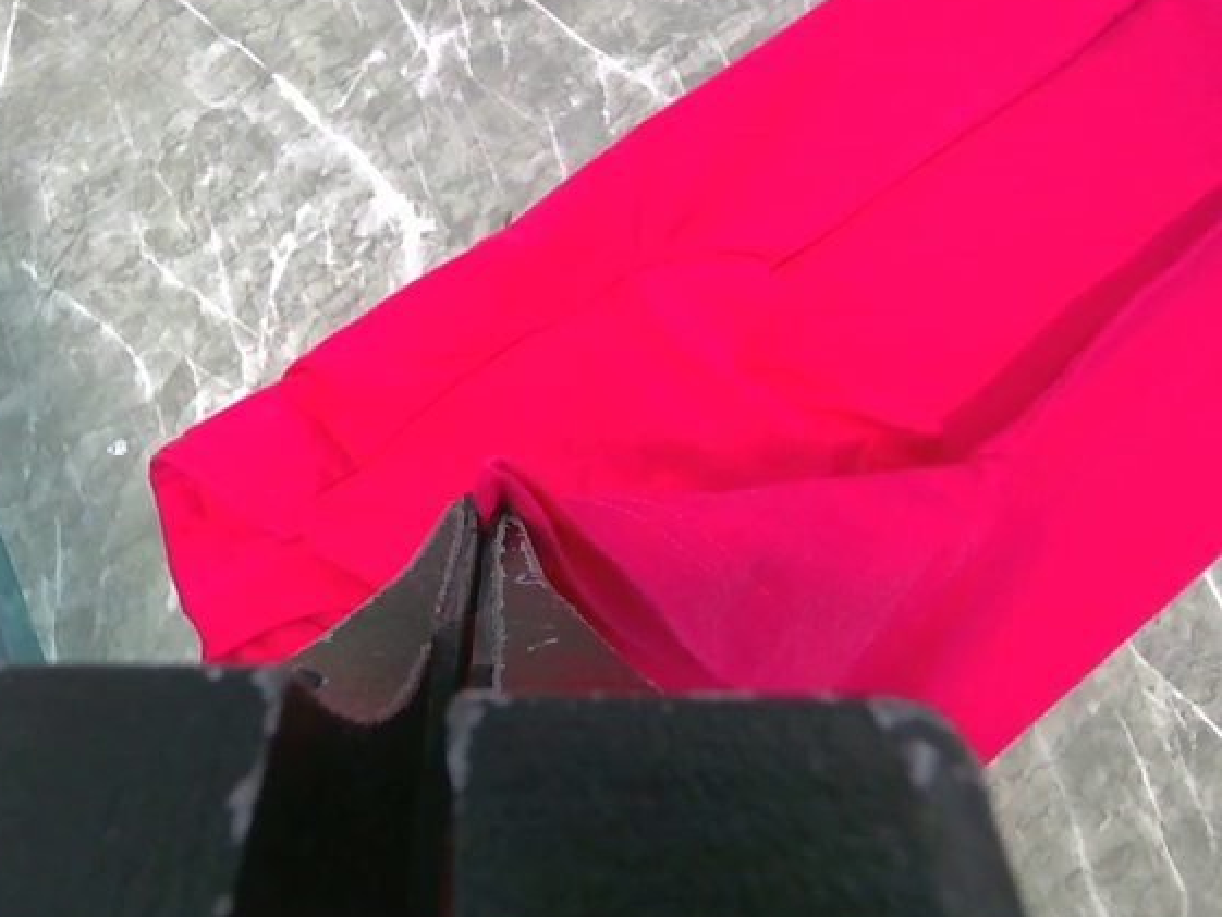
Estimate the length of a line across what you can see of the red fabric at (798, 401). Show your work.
Real size ≈ 26.3 cm
Edges: (622, 141), (1020, 729)
Apparent size = √((1020 - 622)² + (729 - 141)²) = 710 px
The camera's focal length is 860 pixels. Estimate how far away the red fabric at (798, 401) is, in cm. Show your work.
Distance from the camera = focal length · real size / apparent size = 860 · 26.3 / 710 = 31.9 cm
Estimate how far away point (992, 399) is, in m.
0.321
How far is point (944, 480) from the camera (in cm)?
30.1
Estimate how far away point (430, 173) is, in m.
0.355
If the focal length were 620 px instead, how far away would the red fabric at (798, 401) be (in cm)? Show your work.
Distance from the camera = focal length · real size / apparent size = 620 · 26.3 / 710 = 23.0 cm
